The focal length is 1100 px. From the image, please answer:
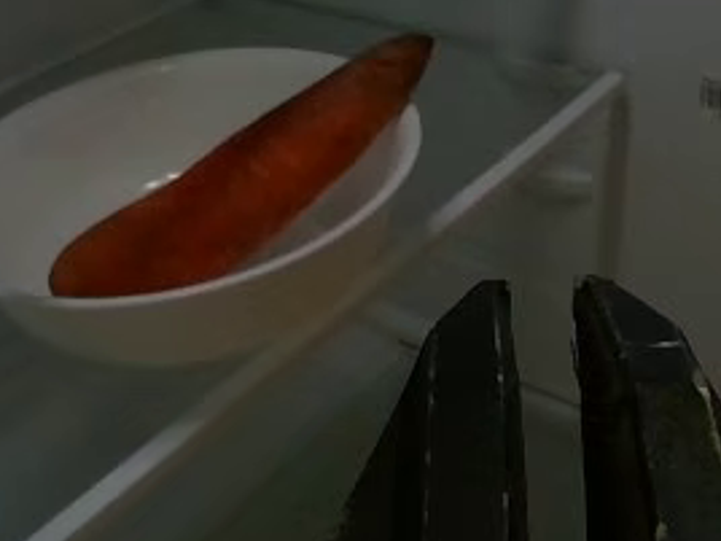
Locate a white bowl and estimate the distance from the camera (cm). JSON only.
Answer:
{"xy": [73, 157], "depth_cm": 38.4}

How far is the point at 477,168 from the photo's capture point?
0.43 metres

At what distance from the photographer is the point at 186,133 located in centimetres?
39.9

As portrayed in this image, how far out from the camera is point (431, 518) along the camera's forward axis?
0.257 ft

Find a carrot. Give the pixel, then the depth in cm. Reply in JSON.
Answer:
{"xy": [248, 165], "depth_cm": 33.5}

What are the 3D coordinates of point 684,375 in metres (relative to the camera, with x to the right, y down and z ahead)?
(0.026, 0.008, 0.086)

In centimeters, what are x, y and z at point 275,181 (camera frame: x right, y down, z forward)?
(-2.5, -2.7, 33.5)

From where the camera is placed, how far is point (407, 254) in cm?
36.8

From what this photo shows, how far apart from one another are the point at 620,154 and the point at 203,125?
19.0 cm

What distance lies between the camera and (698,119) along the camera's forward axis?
0.45 meters

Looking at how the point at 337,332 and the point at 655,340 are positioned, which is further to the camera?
the point at 337,332

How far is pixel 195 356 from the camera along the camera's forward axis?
0.31 meters

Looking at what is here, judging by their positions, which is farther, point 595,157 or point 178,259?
point 595,157

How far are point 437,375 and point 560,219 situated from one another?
433 millimetres

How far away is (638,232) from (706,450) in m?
0.43

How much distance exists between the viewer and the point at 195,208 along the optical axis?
328 millimetres

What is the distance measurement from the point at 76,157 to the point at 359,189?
10.7cm

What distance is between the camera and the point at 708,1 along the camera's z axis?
417 mm

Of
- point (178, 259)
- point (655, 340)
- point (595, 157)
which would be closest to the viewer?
point (655, 340)
